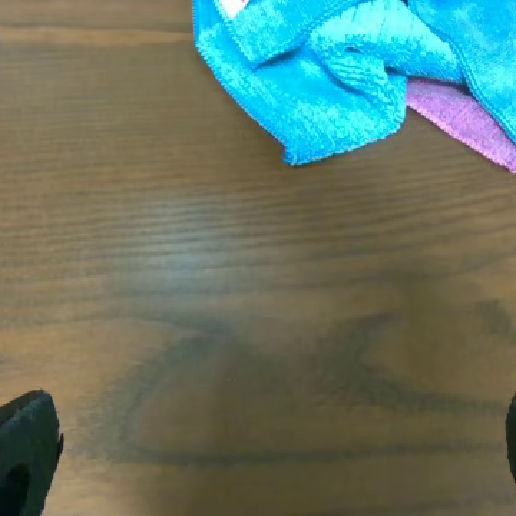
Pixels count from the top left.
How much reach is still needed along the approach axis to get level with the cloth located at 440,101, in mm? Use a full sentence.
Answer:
Along the tool axis, the cloth located at 440,101 sits beyond the tool tip by 214 millimeters.
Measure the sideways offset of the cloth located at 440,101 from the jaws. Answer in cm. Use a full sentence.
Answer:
The sideways correction needed to align the end effector with the cloth located at 440,101 is 9.6 centimeters right.
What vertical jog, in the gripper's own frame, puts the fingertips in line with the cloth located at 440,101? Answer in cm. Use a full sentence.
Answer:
For the arm to point straight at the cloth located at 440,101, its up/down shift in the gripper's frame is 4.1 centimeters up.
